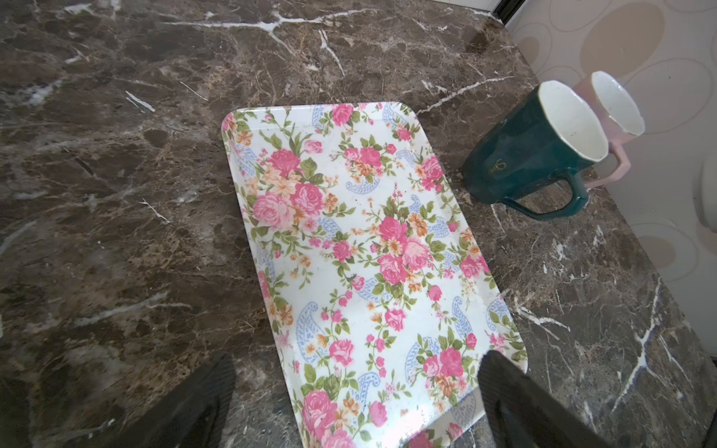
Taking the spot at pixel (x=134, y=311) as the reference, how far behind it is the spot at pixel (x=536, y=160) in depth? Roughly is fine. 3 inches.
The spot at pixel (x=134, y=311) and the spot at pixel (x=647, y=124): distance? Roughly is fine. 29 inches.
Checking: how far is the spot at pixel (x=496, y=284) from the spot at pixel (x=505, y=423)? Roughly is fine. 9 inches.
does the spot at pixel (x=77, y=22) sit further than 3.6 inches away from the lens Yes.
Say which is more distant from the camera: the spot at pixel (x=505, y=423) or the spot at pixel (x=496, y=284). The spot at pixel (x=496, y=284).
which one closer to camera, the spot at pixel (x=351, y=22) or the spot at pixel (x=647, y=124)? The spot at pixel (x=351, y=22).
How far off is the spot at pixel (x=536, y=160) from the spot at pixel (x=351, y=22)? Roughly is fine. 12 inches.
